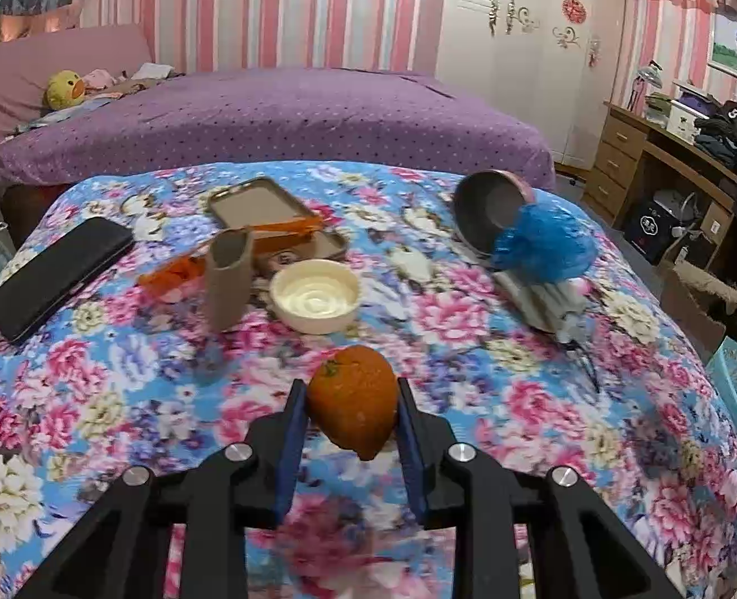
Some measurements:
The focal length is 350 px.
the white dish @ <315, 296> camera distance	9.3 in
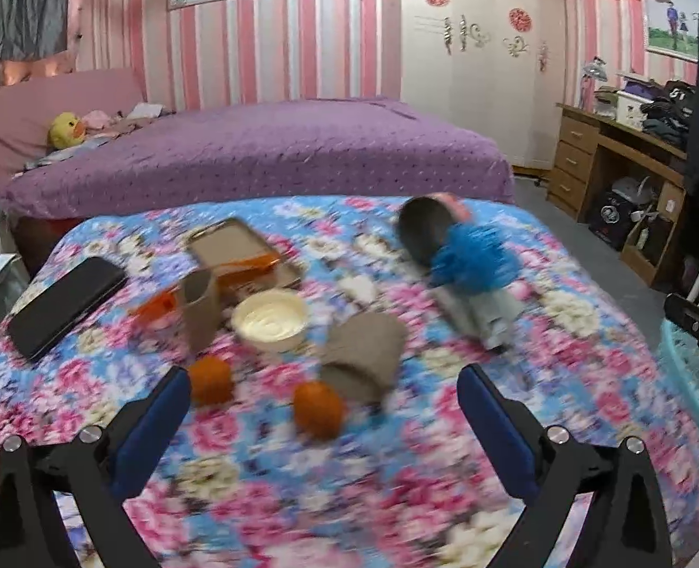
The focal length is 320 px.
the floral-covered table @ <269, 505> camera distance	5.7 in
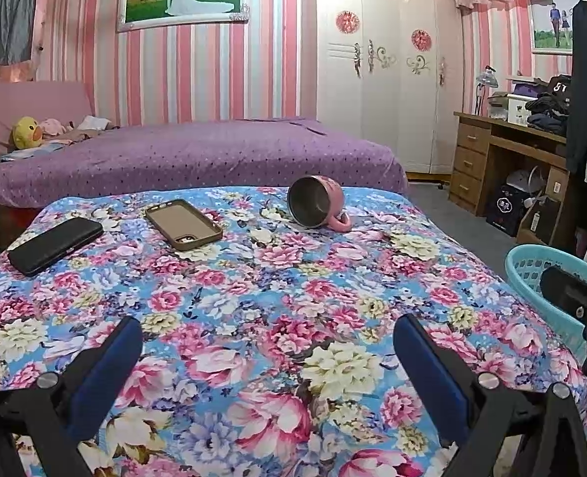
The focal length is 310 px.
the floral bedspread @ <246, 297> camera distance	11.9 in
